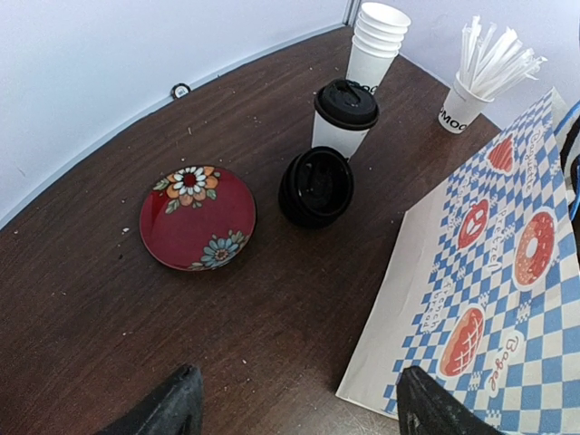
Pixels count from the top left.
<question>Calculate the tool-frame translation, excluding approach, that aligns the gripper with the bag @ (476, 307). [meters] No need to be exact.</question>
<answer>The sideways and vertical offset from the gripper's axis to the bag @ (476, 307) is 0.13 m right and 0.04 m down.</answer>
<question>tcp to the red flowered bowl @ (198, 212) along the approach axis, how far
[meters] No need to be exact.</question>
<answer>0.30 m or so.</answer>
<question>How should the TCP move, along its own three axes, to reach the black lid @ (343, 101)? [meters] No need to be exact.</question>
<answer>Using the gripper's own axes, the move from the fingertips to the black lid @ (343, 101) is 0.05 m right, 0.08 m up and 0.34 m forward.</answer>
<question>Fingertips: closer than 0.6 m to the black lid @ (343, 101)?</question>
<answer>yes</answer>
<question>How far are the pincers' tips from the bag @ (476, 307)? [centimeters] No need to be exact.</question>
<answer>About 16 cm.</answer>
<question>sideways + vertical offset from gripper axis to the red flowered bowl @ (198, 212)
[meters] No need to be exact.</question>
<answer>It's 0.14 m left and 0.06 m down in the gripper's frame.</answer>
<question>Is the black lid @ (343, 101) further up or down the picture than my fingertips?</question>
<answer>The black lid @ (343, 101) is further up in the picture.</answer>
